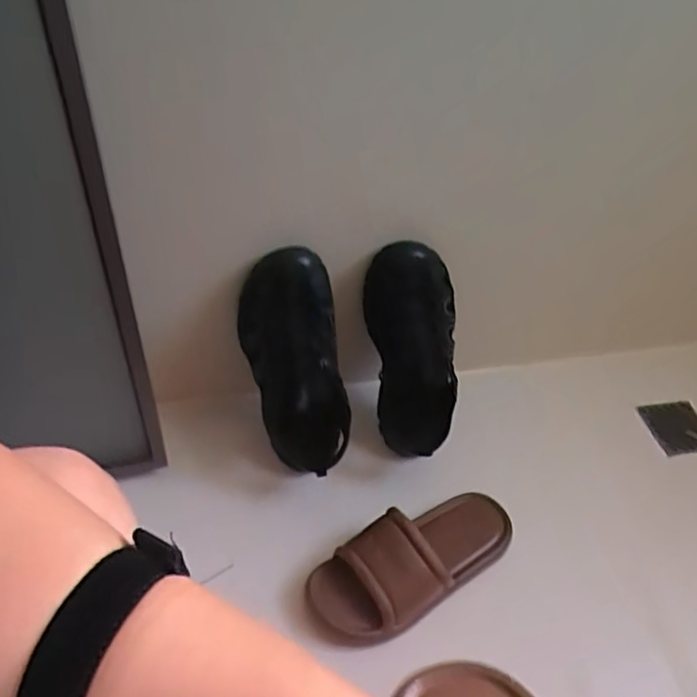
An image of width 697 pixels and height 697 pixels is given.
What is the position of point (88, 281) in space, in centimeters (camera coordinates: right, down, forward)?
(-33.7, -8.6, 82.0)

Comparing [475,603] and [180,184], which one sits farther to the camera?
[475,603]

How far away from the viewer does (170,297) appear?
84.7cm

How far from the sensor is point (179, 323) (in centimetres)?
87.7

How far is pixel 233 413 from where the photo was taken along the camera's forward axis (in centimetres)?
96.0

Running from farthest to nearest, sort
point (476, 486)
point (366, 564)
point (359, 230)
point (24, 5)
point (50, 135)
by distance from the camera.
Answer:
1. point (359, 230)
2. point (476, 486)
3. point (366, 564)
4. point (50, 135)
5. point (24, 5)

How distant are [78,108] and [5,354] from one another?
497mm

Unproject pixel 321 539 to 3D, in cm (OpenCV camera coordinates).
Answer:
(-3.6, 24.7, 82.0)

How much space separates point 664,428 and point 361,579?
55.2 cm

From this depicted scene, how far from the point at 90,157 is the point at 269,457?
1.744 feet

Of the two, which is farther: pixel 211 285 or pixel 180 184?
pixel 211 285

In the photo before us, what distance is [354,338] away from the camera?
0.889 m

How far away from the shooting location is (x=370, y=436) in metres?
0.991

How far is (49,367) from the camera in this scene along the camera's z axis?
94.0cm

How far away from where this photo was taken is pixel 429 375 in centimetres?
81.4

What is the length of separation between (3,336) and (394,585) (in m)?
0.657

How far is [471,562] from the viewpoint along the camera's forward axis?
773mm

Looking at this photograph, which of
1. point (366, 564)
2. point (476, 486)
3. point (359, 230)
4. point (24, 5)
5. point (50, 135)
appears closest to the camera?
point (24, 5)

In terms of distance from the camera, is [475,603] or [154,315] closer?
[475,603]

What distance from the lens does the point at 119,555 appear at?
0.216 meters

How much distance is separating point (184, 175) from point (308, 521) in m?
0.464

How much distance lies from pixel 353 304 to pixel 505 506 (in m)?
0.331

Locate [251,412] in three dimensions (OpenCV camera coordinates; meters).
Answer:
(-0.147, 0.096, 0.955)
